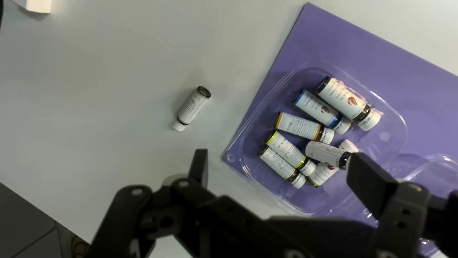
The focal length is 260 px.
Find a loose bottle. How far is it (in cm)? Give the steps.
Pixel: (190, 108)
Opposite edges: (174, 129), (205, 88)
Size in the image = √((205 - 174)² + (129 - 88)²) = 51 px
Physical size ≈ 8.2 cm
Distance = focal length · physical size / size in the image = 260 · 8.2 / 51 = 41.8 cm
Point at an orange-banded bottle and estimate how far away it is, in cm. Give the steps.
Pixel: (297, 126)
Opposite edges: (277, 119), (332, 137)
Size in the image = √((332 - 277)² + (137 - 119)²) = 58 px
Physical size ≈ 7.7 cm
Distance = focal length · physical size / size in the image = 260 · 7.7 / 58 = 34.5 cm
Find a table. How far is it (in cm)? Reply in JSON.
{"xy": [107, 107], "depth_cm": 46.6}
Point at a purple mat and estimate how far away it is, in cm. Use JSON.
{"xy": [343, 39], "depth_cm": 32.7}
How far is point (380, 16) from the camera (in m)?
0.310
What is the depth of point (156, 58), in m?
0.410
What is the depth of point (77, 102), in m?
0.483
